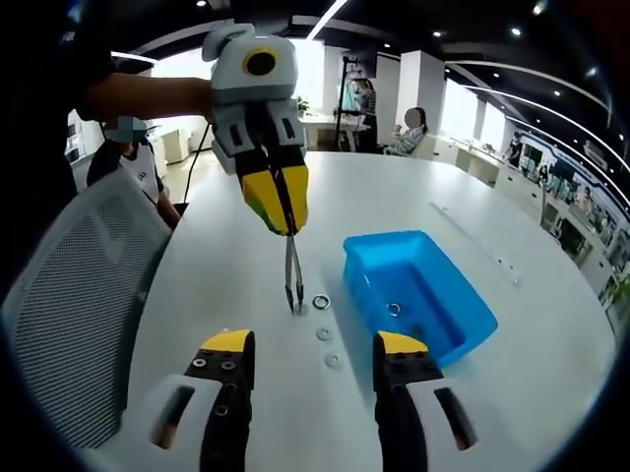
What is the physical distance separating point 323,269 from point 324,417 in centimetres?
17.8

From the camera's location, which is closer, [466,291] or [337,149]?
[466,291]

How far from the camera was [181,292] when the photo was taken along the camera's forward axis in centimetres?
21.6

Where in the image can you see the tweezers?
(294, 270)

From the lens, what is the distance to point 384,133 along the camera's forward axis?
145.88 inches

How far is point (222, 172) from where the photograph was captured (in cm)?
56.2

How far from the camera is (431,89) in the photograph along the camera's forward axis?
2837 millimetres

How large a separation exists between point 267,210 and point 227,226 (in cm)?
23.5

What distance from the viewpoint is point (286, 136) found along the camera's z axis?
0.153 metres

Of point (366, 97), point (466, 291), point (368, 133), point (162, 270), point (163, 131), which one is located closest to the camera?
point (466, 291)

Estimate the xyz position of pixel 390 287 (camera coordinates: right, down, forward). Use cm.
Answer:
(9.2, 5.9, 24.4)

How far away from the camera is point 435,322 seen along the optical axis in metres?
0.201

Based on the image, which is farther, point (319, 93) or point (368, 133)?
point (319, 93)

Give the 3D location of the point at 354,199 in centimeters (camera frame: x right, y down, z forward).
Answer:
(8.4, -9.1, 44.4)

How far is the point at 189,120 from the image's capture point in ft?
10.290

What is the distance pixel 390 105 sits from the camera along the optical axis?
339.8cm

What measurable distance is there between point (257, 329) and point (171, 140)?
4.225 metres

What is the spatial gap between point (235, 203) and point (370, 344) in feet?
1.182
